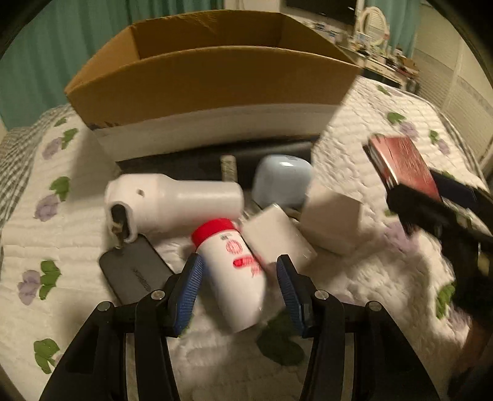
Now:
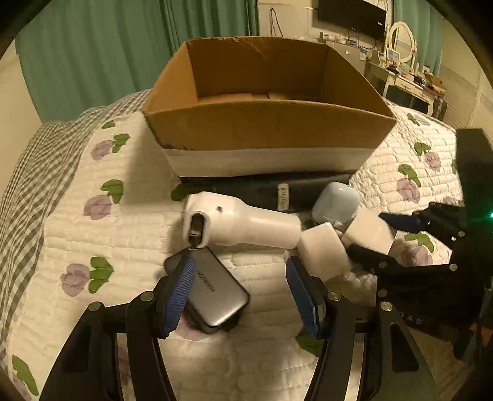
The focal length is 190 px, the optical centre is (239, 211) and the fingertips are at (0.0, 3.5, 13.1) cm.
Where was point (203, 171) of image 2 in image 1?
[136, 151]
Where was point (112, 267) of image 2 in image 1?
[59, 270]
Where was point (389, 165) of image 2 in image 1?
[359, 134]
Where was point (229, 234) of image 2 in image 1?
[157, 222]
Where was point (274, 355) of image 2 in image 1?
[233, 364]
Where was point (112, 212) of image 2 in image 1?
[58, 212]
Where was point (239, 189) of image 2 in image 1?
[178, 168]
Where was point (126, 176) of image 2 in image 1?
[72, 172]
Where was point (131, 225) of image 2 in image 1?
[75, 223]
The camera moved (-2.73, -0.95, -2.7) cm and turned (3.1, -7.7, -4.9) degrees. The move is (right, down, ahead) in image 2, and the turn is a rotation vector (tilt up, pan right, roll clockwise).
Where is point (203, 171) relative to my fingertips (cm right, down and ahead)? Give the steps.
In image 1: (136, 151)
Lens distortion: too large to triangulate
Depth by eye ~ 17.4 cm
Right of the camera ~ -3.4 cm
Down from the camera ~ -3.8 cm
From the fingertips = (right, down, depth) - fingertips = (-3.4, -3.8, 17.4) - (0.0, 3.5, 13.1) = (-3.4, -7.3, 4.3) cm
Is that point where the fingertips would close? no
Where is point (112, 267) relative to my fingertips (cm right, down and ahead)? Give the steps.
In image 1: (59, 270)
Lens distortion: too large to triangulate
Depth by eye ~ 15.4 cm
Right of the camera ~ -12.7 cm
Down from the camera ~ 5.6 cm
From the fingertips = (right, down, depth) - fingertips = (-12.7, 5.6, 15.4) - (0.0, 3.5, 13.1) = (-12.7, 2.1, 2.3) cm
Is that point where the fingertips would close? no
